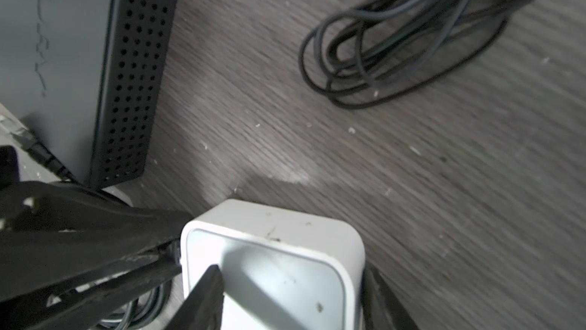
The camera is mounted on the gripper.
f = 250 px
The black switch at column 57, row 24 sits 11.2 centimetres from the camera.
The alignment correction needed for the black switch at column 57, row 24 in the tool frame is 10.5 centimetres left and 7.8 centimetres up.
